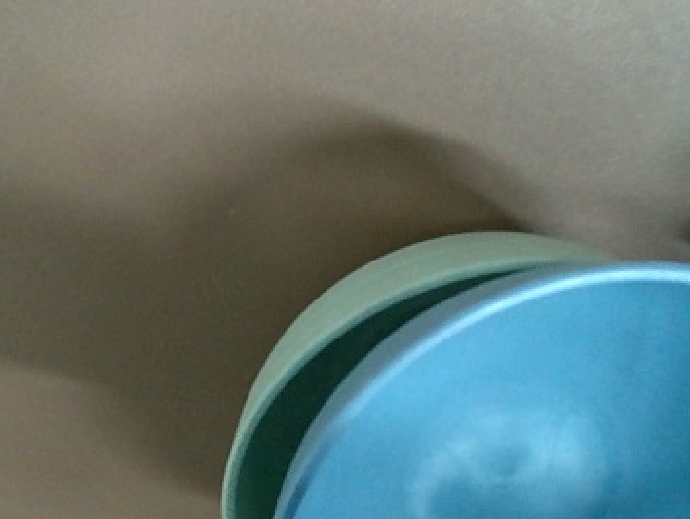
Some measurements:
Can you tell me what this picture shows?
A blue bowl sits in front of or nested in a pale green one, against a plain brownish surface with soft shadows.
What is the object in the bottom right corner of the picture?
It is a bowl.
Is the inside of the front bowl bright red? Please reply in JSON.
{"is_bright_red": false, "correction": "The inside of the front bowl is blue."}
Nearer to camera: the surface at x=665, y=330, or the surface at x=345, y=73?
The surface at x=665, y=330 is closest.
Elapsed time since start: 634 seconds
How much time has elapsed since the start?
634 seconds have elapsed since the start.
